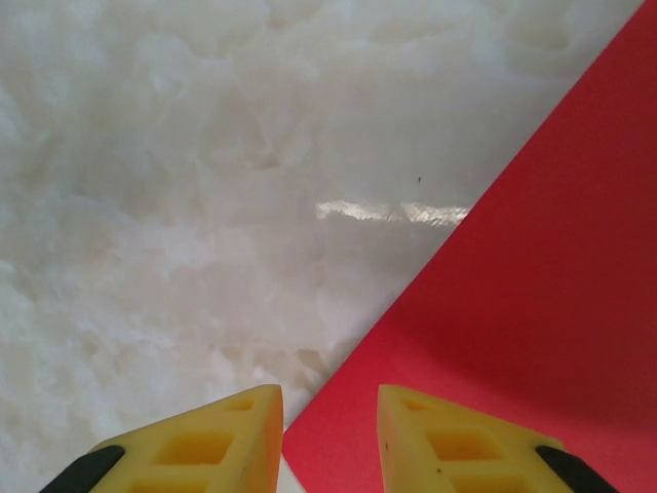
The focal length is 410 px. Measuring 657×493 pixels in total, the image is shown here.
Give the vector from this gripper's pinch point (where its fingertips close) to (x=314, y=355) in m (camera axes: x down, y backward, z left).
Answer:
(0.001, -0.047, 0.006)

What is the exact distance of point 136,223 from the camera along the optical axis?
0.173 m

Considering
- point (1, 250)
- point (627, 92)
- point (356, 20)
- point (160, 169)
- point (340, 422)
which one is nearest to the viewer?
point (627, 92)

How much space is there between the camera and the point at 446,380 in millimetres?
117

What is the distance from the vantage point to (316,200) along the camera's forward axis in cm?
13.1

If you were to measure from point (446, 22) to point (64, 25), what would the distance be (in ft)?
0.554

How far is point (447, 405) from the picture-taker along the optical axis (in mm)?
78

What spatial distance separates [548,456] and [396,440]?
0.024 meters

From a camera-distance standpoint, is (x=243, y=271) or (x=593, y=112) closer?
(x=593, y=112)

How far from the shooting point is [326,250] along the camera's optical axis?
13.2 cm

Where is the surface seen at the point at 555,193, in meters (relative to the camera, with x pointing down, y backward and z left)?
(-0.014, -0.099, -0.056)

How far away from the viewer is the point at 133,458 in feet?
0.199

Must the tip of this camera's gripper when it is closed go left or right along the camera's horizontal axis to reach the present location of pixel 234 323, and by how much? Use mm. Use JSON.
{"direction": "left", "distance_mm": 37}

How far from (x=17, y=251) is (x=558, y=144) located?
10.33 inches

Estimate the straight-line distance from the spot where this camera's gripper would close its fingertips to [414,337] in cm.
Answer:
3.8

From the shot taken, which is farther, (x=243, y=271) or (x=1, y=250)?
(x=1, y=250)

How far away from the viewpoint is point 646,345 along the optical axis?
93 mm

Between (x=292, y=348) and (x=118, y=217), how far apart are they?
0.100 meters

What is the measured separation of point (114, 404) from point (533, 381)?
0.630 feet

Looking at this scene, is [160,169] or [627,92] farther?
[160,169]

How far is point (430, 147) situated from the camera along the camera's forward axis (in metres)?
0.112

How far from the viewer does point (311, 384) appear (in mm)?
143

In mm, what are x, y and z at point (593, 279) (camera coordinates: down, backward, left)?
(7, -97, -64)

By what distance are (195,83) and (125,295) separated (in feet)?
0.327

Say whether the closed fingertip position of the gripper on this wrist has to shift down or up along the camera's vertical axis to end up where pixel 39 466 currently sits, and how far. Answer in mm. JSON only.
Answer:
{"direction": "down", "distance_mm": 98}

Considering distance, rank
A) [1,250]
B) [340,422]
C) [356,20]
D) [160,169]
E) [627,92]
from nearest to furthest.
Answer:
[627,92], [356,20], [340,422], [160,169], [1,250]

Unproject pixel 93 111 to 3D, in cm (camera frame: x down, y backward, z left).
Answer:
(-6.1, -17.6, 10.3)
